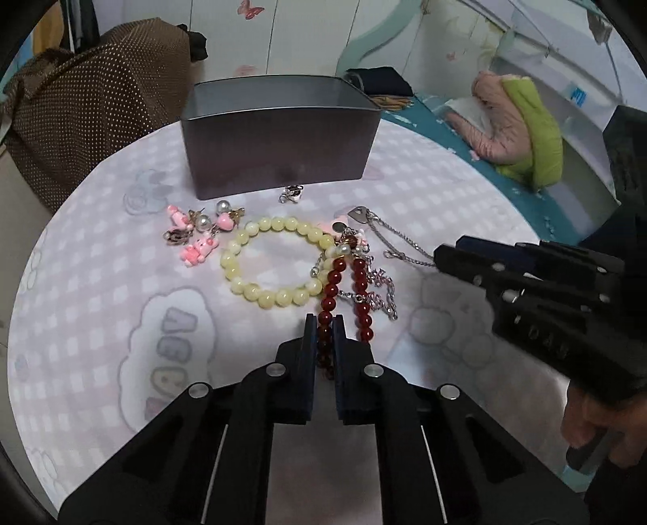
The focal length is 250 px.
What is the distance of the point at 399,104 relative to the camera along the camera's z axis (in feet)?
3.40

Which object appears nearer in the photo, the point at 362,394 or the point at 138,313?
the point at 362,394

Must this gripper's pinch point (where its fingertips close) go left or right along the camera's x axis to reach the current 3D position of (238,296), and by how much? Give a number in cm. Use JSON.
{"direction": "left", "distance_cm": 4.8}

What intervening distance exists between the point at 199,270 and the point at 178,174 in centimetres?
10.7

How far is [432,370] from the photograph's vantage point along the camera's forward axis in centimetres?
12.5

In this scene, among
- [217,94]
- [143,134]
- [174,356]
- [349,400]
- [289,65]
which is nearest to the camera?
[349,400]

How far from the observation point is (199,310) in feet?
0.41

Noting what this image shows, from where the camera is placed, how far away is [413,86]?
1214 mm

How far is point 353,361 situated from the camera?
8.0 centimetres

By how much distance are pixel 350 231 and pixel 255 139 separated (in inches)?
3.52

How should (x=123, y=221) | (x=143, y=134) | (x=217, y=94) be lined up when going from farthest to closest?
(x=143, y=134)
(x=217, y=94)
(x=123, y=221)

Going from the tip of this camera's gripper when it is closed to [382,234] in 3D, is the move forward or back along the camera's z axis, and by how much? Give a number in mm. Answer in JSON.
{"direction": "forward", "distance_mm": 47}

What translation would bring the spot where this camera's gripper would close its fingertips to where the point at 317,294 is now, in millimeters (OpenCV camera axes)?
(-4, -15, 11)

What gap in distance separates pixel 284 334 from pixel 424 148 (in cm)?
28.0

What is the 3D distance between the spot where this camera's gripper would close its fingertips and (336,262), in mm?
39

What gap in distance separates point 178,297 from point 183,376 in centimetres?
4.6

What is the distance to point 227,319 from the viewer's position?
0.409 feet

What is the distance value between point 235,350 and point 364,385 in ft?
0.25

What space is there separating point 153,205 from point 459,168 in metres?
0.33

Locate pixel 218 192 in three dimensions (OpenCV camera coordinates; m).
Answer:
(-0.078, -0.051, 0.169)

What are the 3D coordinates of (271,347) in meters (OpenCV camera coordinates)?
(-0.027, 0.045, 0.121)

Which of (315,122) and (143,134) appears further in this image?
(143,134)

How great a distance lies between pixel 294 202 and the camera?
18.1 cm

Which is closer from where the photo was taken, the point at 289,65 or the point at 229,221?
the point at 229,221

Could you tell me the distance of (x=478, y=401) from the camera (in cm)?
11.5

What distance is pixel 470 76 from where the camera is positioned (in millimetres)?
1153

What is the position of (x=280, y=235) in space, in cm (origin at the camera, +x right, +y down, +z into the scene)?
(-2.9, -1.7, 16.2)
